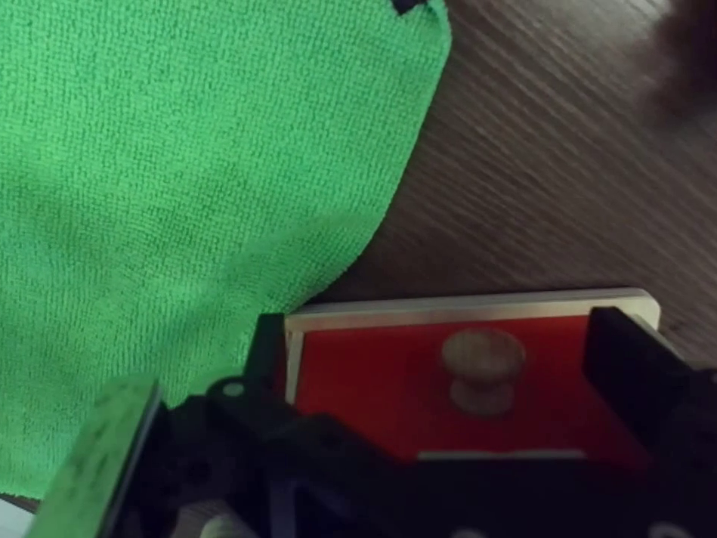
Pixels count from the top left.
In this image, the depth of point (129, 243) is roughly 20.6 cm.
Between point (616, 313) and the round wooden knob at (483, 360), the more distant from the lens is the round wooden knob at (483, 360).
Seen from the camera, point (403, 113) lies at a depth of 18.8 cm.
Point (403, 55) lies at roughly 17.9 cm from the camera.
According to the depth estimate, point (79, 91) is 18.6 cm from the camera.
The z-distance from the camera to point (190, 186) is 19.7 cm.
